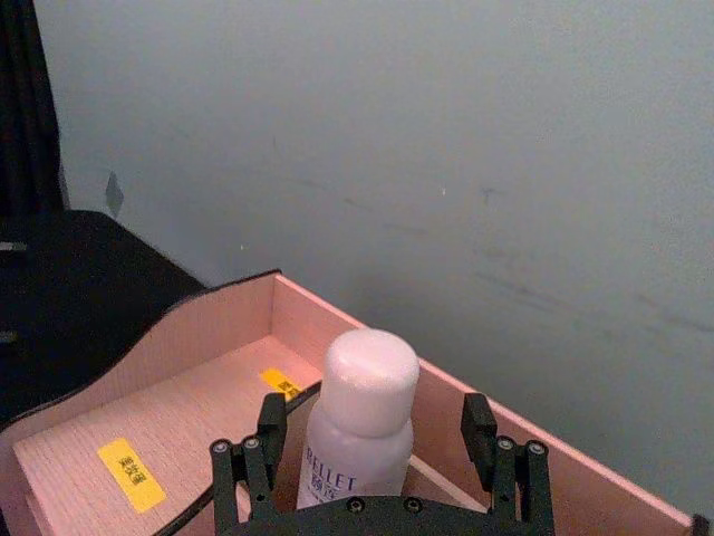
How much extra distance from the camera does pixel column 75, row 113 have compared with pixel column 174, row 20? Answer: Roughly 25.1 cm.
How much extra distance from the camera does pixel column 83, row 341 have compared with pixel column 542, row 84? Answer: Roughly 18.3 cm.
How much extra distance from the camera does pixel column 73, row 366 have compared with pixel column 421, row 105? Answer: Roughly 9.2 cm.
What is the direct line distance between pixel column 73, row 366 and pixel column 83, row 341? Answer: Estimated: 4.1 cm.
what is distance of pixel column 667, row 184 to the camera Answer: About 23.2 cm.
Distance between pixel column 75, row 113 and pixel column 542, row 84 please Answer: Estimated: 76.4 cm.
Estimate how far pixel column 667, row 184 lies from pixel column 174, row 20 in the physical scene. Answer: Looks like 49.8 cm.
